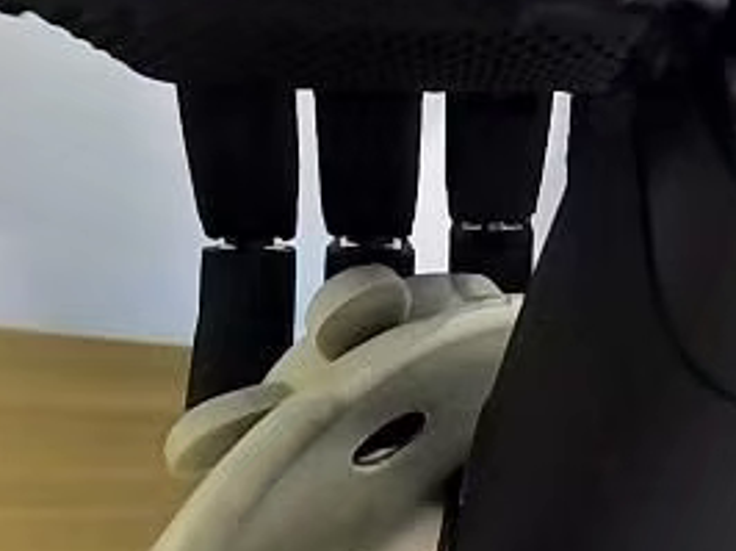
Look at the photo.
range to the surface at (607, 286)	0.06 meters
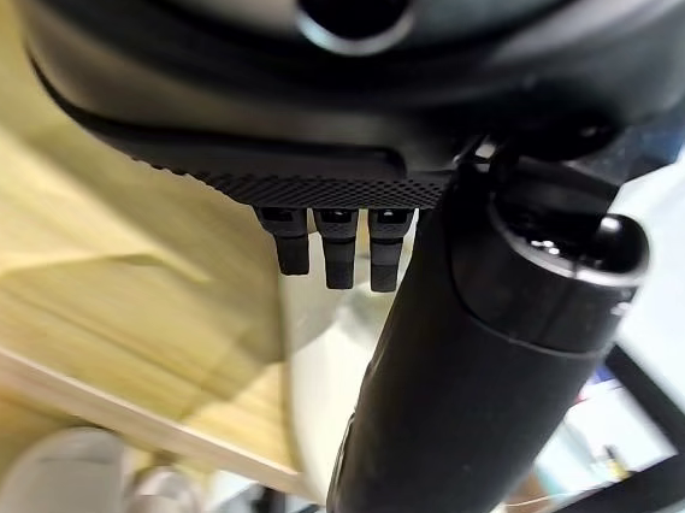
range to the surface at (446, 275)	0.06 meters
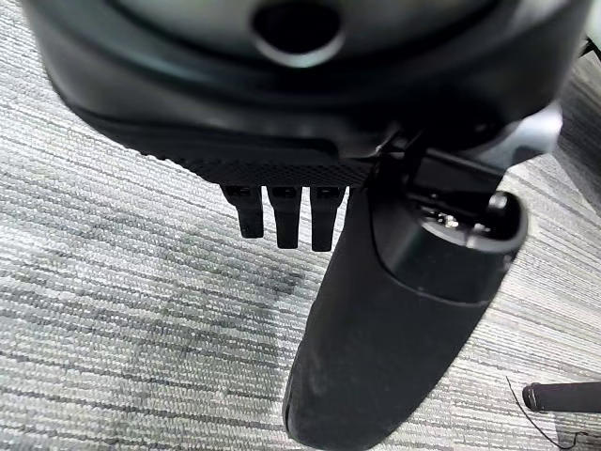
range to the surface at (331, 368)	0.08 meters
